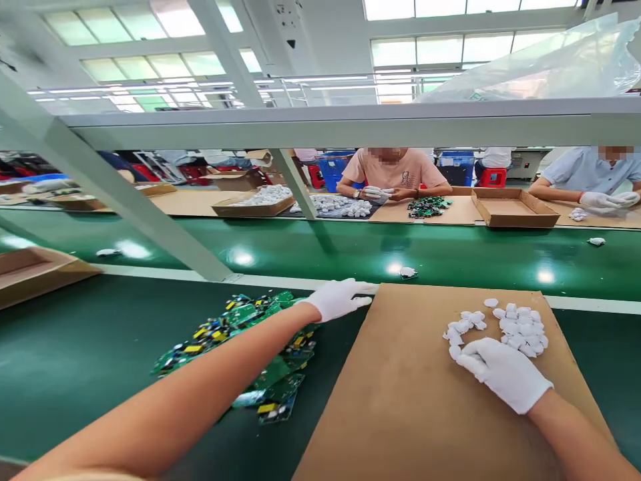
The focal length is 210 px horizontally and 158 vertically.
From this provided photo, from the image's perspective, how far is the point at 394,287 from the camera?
45.1 centimetres

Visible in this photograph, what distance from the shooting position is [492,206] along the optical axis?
0.793 meters

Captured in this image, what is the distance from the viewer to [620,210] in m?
0.417

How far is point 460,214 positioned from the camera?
729 mm

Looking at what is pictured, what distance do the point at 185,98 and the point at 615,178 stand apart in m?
6.515

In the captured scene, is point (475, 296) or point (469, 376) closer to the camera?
point (469, 376)

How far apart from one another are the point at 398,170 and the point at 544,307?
3.506ft

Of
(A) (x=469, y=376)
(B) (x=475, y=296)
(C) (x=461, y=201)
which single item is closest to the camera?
(A) (x=469, y=376)

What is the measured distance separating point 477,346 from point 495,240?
630mm

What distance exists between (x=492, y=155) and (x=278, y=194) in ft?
8.775

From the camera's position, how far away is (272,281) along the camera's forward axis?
615mm

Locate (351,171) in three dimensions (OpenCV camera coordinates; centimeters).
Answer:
(15.8, -51.2, 122.4)

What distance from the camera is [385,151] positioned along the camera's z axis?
3.249 feet

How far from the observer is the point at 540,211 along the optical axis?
1.845 ft

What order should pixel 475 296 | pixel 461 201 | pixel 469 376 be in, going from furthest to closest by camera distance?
pixel 461 201 → pixel 475 296 → pixel 469 376

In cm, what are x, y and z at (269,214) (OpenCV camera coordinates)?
(-20.8, -16.2, 120.4)

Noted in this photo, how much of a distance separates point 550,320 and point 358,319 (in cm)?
39.1

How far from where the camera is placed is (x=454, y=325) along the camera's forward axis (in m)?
0.320

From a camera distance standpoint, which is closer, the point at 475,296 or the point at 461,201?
the point at 475,296

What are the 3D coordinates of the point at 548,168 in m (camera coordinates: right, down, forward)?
(1.020, -0.481, 0.649)

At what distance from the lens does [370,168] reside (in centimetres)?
116.3

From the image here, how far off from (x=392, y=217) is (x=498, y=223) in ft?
1.393
